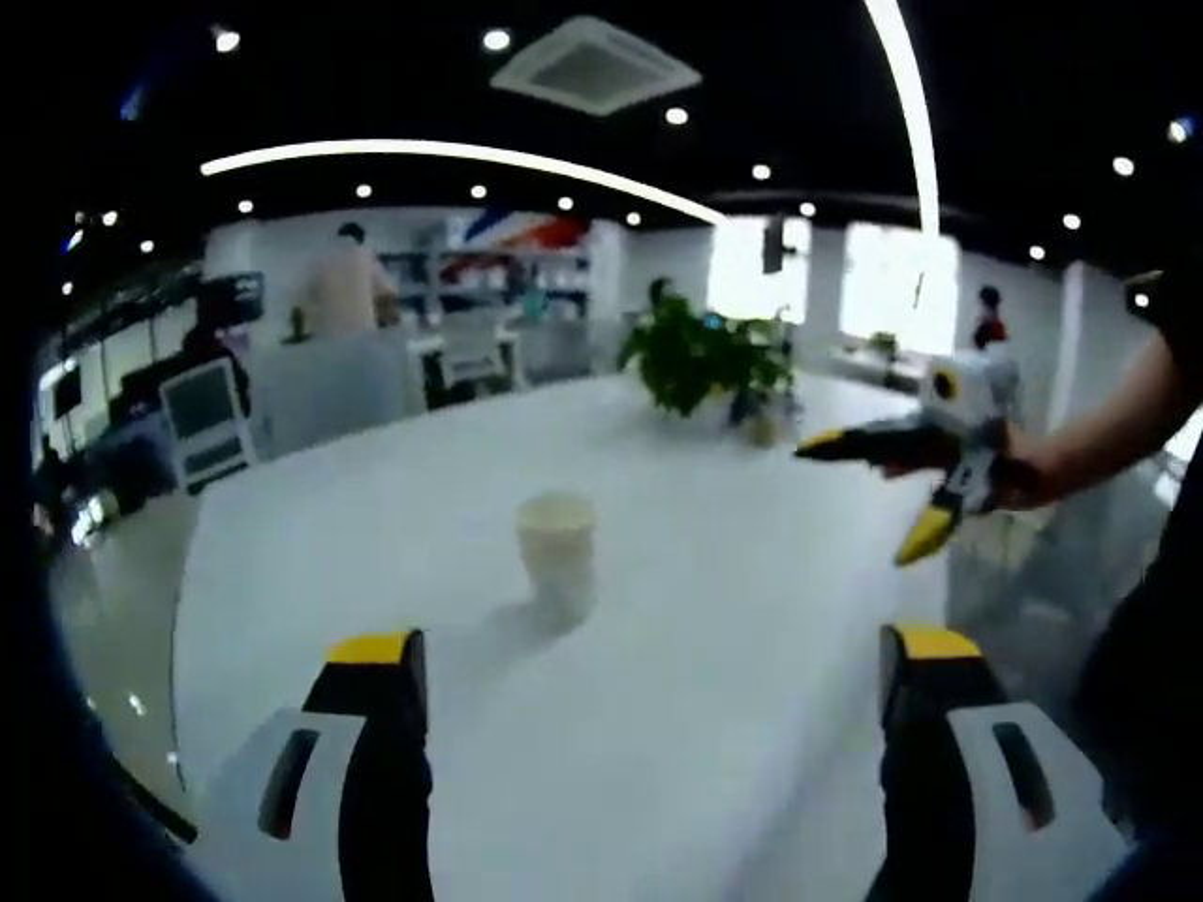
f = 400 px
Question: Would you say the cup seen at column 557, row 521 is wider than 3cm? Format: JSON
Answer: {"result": true}

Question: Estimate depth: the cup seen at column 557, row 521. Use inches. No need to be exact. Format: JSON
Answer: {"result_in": 14}

